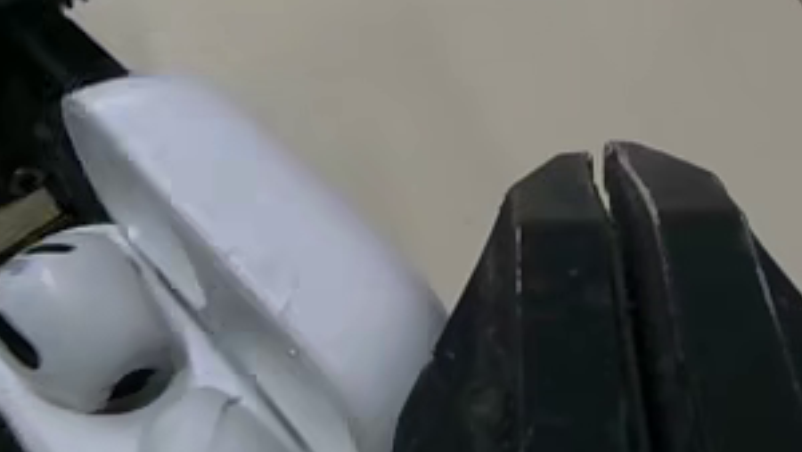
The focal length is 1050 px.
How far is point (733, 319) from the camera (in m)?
0.069
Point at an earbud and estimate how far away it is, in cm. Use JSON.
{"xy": [76, 322], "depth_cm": 9.7}
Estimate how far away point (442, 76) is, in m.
0.326
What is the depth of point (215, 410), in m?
0.096
